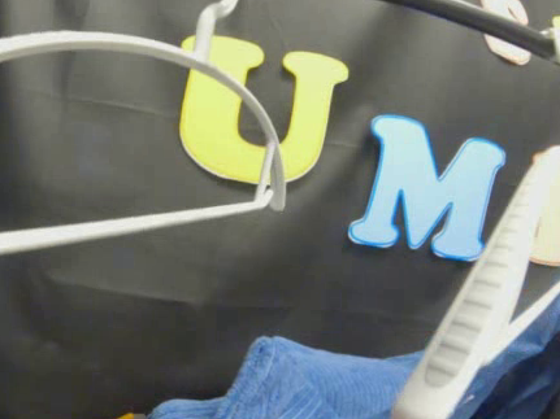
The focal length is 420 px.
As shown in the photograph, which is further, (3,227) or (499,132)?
(499,132)

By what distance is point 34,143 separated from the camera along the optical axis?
27.17 inches

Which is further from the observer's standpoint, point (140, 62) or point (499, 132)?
point (499, 132)

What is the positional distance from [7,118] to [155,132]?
12.17 inches

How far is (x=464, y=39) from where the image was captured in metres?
0.84

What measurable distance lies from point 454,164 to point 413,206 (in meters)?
0.14

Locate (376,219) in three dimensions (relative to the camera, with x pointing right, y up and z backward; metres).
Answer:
(0.202, -0.024, -0.849)

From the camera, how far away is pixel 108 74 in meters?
0.71

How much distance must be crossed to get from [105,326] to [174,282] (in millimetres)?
178

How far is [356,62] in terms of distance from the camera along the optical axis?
815 mm

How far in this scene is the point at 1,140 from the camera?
2.210 ft

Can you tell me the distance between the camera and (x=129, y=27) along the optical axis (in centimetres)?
72.2

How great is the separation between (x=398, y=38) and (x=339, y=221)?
0.47 meters

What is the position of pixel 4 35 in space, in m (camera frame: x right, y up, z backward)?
(-0.548, 0.428, -0.655)

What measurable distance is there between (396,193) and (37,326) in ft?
2.66

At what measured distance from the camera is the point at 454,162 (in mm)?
855

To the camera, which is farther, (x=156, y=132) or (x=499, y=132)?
(x=499, y=132)

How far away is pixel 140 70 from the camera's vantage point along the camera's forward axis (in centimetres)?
72.3

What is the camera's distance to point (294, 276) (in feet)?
2.67

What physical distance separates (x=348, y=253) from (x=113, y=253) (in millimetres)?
464

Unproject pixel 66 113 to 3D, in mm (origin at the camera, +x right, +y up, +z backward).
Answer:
(-400, 214, -699)
